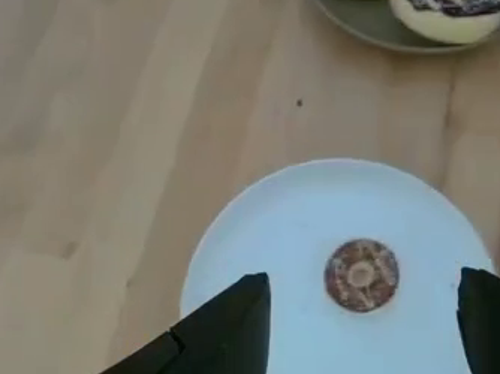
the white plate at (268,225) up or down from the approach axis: down
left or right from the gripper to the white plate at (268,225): left
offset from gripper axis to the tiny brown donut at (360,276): right 1.7 centimeters / down 9.3 centimeters
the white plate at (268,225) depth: 32.9 centimeters
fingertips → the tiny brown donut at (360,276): 19.4 centimeters
